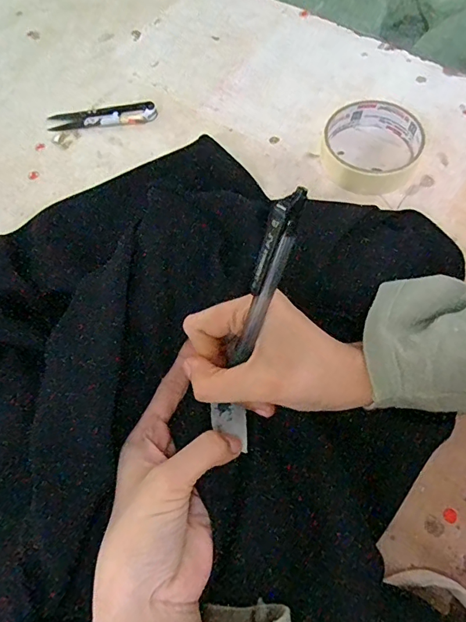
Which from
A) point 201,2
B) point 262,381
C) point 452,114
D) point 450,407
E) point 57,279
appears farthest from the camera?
point 201,2

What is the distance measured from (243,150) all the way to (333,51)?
0.516 ft

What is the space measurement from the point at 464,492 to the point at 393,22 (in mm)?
824

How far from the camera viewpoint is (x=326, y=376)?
0.25 meters

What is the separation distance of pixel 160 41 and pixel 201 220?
0.24 metres

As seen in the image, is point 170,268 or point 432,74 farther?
point 432,74

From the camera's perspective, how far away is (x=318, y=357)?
24.8cm

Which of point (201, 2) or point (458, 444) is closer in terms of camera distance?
point (458, 444)

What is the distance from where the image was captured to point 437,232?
1.088 ft

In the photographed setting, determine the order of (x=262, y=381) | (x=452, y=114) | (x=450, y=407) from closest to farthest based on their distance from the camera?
(x=262, y=381) < (x=450, y=407) < (x=452, y=114)

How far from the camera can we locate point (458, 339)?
0.26 m

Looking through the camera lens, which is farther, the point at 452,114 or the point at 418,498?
the point at 452,114

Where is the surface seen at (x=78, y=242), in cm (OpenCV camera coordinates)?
(-12.7, -5.7, 35.9)

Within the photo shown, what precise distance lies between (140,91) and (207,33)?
0.11m

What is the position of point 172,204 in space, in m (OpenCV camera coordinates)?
(-0.050, -0.088, 0.362)

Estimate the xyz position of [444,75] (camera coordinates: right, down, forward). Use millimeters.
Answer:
(204, -226, 420)

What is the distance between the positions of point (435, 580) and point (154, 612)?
157 mm

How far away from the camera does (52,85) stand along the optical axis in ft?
1.45

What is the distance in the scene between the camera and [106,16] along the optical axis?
1.606 ft

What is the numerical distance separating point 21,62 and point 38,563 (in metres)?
0.47

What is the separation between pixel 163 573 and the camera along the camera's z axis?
0.677 feet

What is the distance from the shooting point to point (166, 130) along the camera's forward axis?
0.41m

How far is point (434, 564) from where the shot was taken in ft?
0.83
